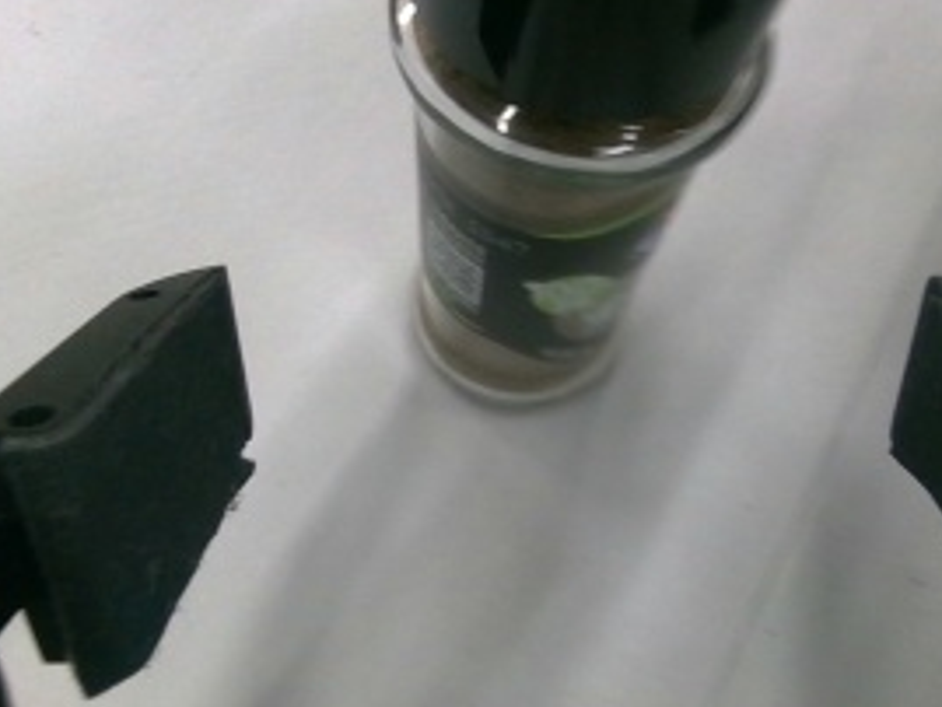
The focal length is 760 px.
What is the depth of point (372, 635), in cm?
13.1
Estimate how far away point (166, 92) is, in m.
0.166
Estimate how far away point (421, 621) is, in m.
0.132
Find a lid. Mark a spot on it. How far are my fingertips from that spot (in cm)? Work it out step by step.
Where the fingertips would meet: pixel (559, 349), depth ~ 10.8 cm
Lid: pixel (600, 40), depth ~ 6.5 cm
Ahead = object depth - fingertip depth = 6.5 - 10.8 = -4.3 cm
Right of the fingertips ~ 0.2 cm
Down from the fingertips ~ -2.4 cm
Total distance = sqrt(ahead**2 + right**2 + down**2) = sqrt((-4.3)**2 + 0.2**2 + (-2.4)**2) = 4.9 cm
